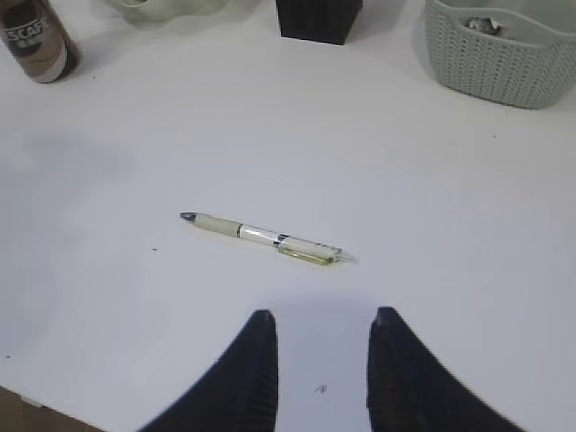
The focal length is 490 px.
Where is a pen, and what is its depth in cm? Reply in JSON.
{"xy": [268, 235], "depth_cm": 39.0}
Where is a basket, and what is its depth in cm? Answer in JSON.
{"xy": [514, 58], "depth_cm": 39.7}
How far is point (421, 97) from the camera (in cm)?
46.6
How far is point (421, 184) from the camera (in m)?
0.412
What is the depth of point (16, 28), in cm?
46.7
